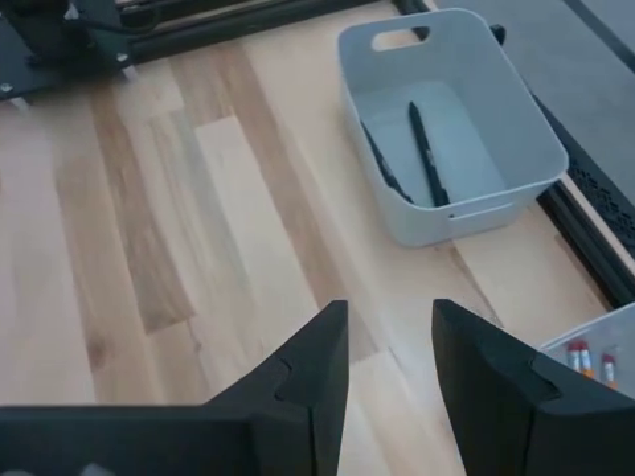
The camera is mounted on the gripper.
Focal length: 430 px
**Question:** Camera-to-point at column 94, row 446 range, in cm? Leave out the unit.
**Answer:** 3.7

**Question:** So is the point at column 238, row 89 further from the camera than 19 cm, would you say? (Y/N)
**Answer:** Y

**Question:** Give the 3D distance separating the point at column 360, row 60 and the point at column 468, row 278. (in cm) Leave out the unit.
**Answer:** 22.7

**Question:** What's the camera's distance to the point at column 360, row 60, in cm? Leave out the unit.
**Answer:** 40.4

